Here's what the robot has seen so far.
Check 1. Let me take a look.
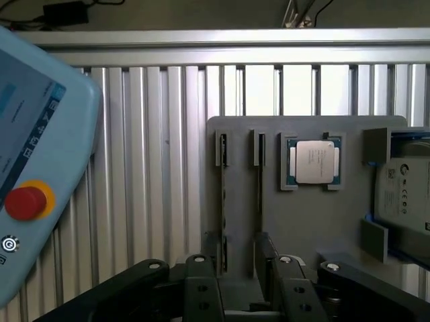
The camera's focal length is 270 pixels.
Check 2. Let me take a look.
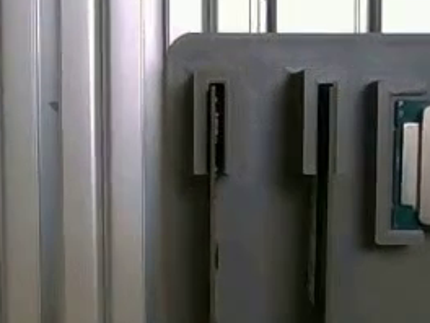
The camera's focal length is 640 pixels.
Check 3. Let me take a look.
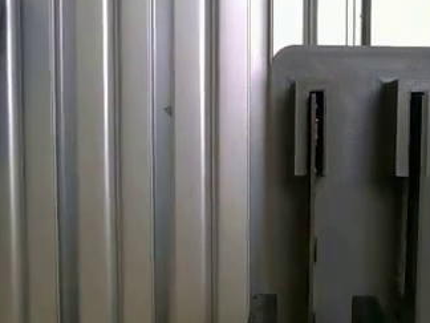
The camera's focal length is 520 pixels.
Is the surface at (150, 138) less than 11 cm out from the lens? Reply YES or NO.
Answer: NO
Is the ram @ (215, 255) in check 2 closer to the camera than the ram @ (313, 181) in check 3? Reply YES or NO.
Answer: NO
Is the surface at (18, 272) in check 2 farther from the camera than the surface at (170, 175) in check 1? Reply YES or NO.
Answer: NO
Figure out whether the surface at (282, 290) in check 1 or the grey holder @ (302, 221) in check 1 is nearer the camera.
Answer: surface at (282, 290) in check 1
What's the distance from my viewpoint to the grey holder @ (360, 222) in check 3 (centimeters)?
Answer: 20.5
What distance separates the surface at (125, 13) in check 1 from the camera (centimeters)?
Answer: 108.7
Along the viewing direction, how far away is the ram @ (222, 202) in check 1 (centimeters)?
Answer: 25.9
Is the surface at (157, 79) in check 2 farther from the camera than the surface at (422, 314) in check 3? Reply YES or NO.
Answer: YES
